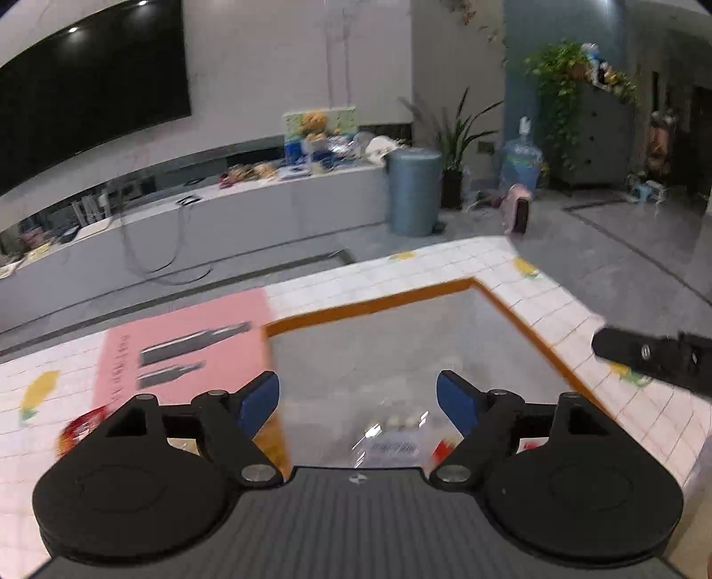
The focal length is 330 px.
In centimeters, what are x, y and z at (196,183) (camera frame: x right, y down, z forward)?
(-79.7, -56.1, 144.7)

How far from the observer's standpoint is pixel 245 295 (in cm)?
48.7

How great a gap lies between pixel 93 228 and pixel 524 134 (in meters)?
2.51

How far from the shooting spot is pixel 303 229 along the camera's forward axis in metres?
1.50

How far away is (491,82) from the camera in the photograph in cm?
167.0

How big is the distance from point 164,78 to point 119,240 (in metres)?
0.73

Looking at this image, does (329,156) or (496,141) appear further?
(496,141)

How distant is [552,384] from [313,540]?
0.24m

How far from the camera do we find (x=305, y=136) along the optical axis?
1474mm

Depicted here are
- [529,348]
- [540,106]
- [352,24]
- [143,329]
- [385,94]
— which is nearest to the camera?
[529,348]

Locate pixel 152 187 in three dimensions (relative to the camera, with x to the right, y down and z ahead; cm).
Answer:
(-100.1, -53.5, 134.0)

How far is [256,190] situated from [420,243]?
2.499 ft

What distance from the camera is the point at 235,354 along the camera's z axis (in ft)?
1.26

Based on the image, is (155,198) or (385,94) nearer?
(155,198)

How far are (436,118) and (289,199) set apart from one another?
40.44 inches

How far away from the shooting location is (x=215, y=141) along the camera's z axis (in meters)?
1.34

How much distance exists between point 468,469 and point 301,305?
41.3 cm

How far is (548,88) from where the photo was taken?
5.610 feet

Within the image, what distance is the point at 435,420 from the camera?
0.30 metres

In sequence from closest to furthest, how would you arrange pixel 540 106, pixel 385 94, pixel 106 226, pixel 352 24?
pixel 106 226 → pixel 352 24 → pixel 385 94 → pixel 540 106

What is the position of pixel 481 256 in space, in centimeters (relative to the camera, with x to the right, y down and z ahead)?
(21.9, -7.1, 55.7)

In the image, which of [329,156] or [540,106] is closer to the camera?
[329,156]
